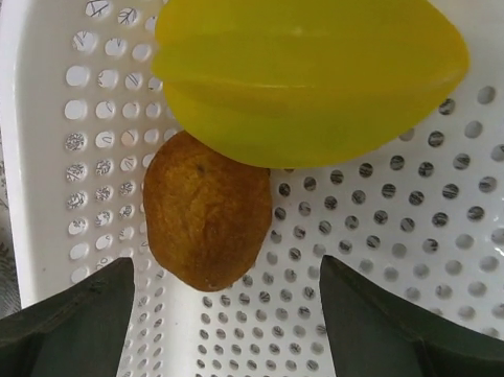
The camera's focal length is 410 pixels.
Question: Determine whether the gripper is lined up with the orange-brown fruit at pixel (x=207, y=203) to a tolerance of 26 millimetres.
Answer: yes

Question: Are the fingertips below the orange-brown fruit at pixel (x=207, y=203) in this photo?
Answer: Yes.

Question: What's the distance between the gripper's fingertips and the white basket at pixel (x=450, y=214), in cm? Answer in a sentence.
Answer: The straight-line distance between the gripper tips and the white basket at pixel (x=450, y=214) is 8.8 centimetres.

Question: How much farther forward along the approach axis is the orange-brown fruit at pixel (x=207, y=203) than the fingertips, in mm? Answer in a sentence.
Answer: The axial distance from the jaws to the orange-brown fruit at pixel (x=207, y=203) is 21 millimetres.

